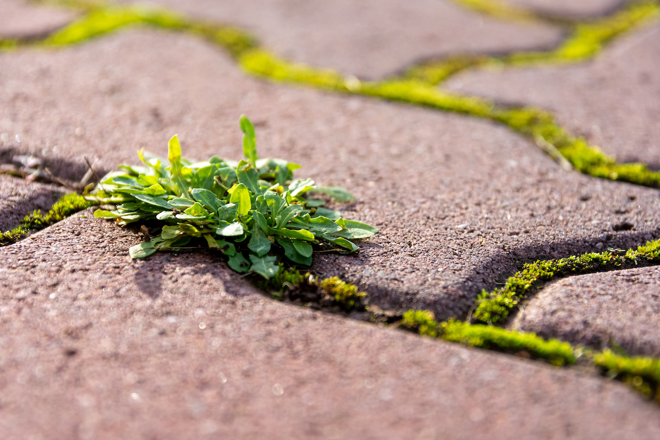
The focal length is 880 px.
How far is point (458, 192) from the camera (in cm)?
34.7
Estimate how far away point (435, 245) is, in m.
0.31
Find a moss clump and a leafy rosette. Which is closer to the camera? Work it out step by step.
Moss clump: pixel (507, 341), depth ≈ 26.6 cm
Leafy rosette: pixel (230, 208), depth ≈ 30.0 cm
Compare the depths: 26.6 < 30.0
Closer to the camera: moss clump
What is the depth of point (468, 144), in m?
0.39
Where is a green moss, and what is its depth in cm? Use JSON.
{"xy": [342, 292], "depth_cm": 28.4}
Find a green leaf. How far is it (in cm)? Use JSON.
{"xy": [177, 165], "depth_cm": 31.4}
